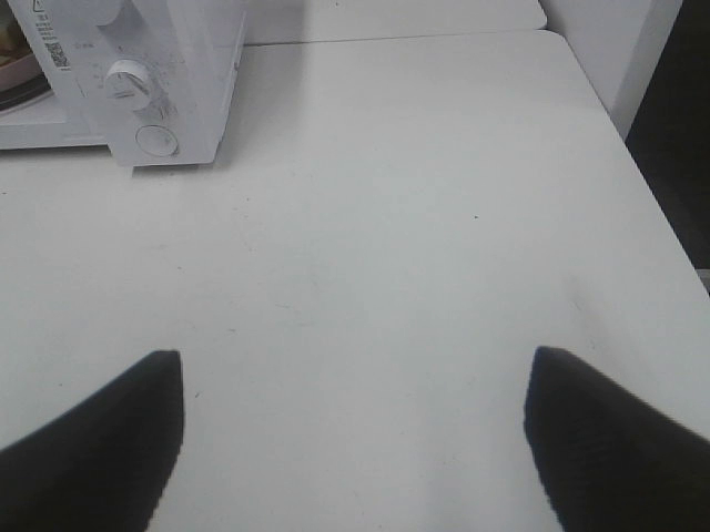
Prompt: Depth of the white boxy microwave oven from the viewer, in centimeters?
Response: Approx. 45.7 cm

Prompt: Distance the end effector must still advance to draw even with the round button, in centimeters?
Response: Approx. 40.7 cm

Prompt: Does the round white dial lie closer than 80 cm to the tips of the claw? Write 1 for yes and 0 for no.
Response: 1

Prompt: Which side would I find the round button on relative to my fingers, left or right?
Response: Left

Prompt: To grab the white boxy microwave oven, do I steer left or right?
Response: Left

